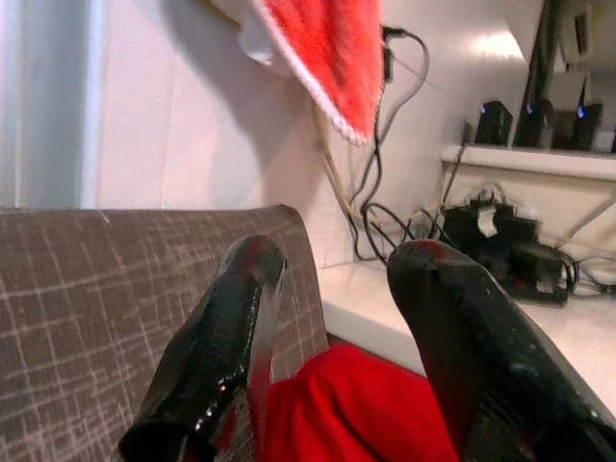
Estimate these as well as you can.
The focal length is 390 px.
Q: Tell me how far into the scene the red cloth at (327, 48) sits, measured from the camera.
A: 31.5 cm.
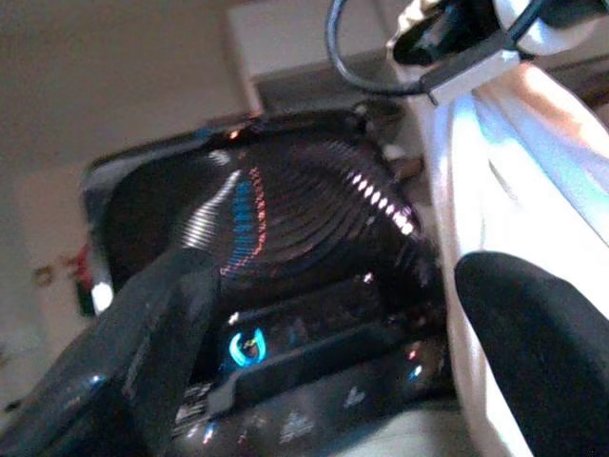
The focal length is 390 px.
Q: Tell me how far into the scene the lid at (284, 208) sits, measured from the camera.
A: 56.8 cm.
